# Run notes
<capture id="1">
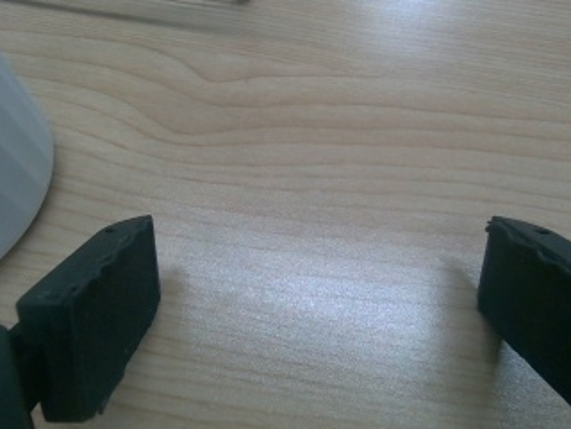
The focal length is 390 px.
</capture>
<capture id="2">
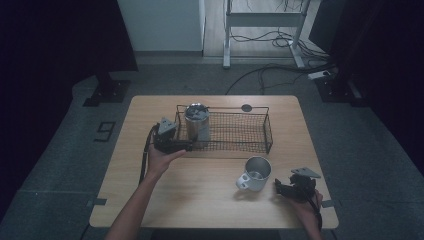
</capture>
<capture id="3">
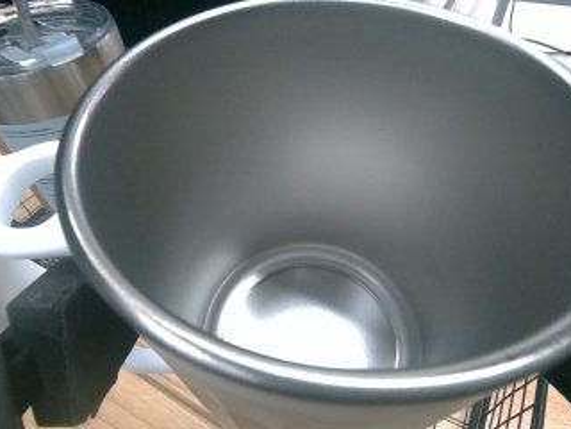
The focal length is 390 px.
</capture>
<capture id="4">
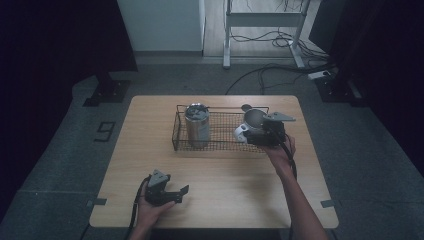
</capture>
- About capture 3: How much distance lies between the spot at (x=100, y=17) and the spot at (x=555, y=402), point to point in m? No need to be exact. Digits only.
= 0.34
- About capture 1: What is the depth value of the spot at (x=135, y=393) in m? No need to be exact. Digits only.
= 0.09
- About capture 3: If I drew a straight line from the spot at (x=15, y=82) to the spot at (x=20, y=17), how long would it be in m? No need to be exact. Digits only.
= 0.03
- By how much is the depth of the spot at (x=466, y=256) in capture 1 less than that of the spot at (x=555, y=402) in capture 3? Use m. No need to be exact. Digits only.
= 0.12
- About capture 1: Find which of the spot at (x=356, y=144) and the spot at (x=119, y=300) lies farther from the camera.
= spot at (x=356, y=144)
